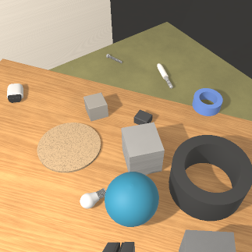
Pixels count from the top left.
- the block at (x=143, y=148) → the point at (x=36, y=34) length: 549 millimeters
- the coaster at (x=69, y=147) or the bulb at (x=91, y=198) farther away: the coaster
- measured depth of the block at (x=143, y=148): 400 millimeters
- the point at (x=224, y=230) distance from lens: 375 millimeters
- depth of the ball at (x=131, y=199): 341 millimeters
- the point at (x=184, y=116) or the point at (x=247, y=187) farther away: the point at (x=184, y=116)
